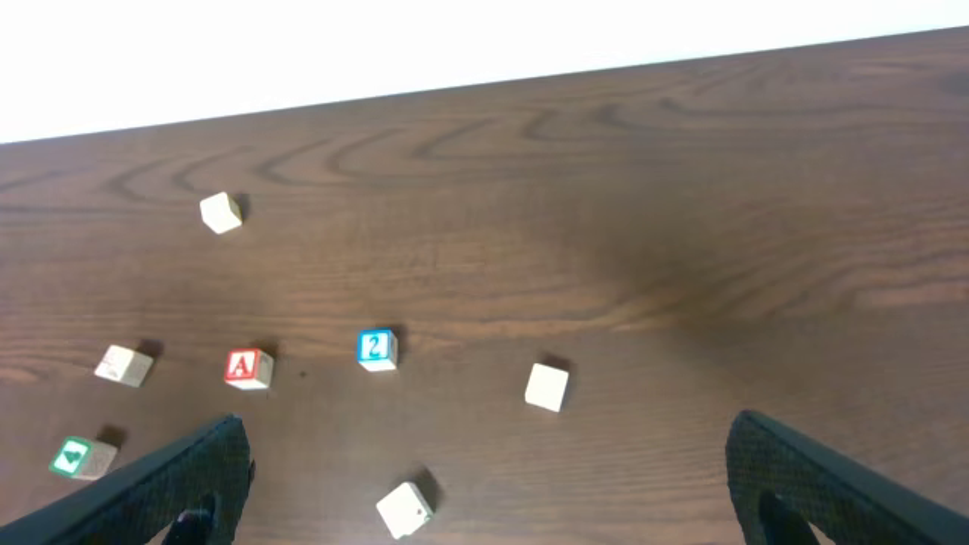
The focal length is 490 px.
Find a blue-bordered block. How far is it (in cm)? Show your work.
Pixel: (374, 341)
Opposite edges: (377, 330), (377, 370)
Size in the image = 370 − 330 = 40 px
True size ≈ 3.6 cm
Distance from the camera = focal length × true size ÷ size in the image = 490 × 3.6 ÷ 40 = 44.1 cm
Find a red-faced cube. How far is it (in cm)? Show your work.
Pixel: (250, 362)
Opposite edges: (228, 365), (271, 372)
Size in the image = √((271 − 228)² + (372 − 365)²) = 44 px
True size ≈ 3.9 cm
Distance from the camera = focal length × true size ÷ size in the image = 490 × 3.9 ÷ 44 = 43.4 cm
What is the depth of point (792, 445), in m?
0.076
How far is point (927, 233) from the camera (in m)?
0.479
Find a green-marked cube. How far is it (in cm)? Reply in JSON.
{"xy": [82, 460], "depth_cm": 43.2}
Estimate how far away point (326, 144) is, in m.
0.616
